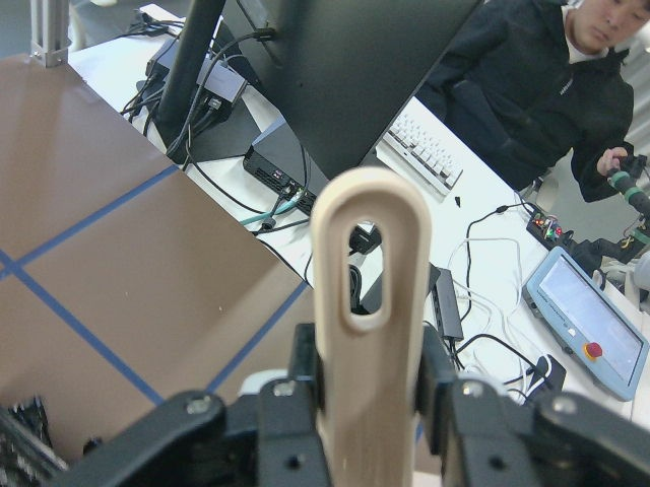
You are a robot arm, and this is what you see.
From the viewpoint of this shot, is the spot at (95, 400) under 0.3 metres away? No.
How much further away from here is the spot at (315, 132) than the spot at (145, 444)? 0.632 metres.
Let me know the depth of the spot at (525, 320). 0.927 metres.
Range to the spot at (60, 256)? 0.546 metres.
Determine whether the spot at (246, 310) is positioned at a distance of less than 1 metre from the camera. Yes.
please estimate depth for the spot at (388, 333) 0.146 metres.
